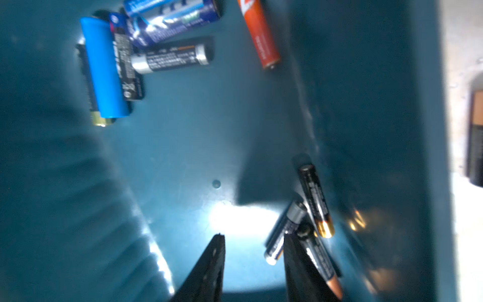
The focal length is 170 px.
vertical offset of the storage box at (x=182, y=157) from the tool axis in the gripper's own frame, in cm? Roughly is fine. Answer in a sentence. The up/down move of the end effector in its own frame that lines it up with the storage box at (x=182, y=157) is 3 cm up.
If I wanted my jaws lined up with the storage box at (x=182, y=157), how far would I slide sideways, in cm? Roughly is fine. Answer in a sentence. Measured left/right from the fingertips, the storage box at (x=182, y=157) sits 5 cm left.
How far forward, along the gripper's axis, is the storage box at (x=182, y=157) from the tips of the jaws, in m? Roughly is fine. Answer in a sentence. The forward distance from the fingertips along the tool axis to the storage box at (x=182, y=157) is 0.03 m.
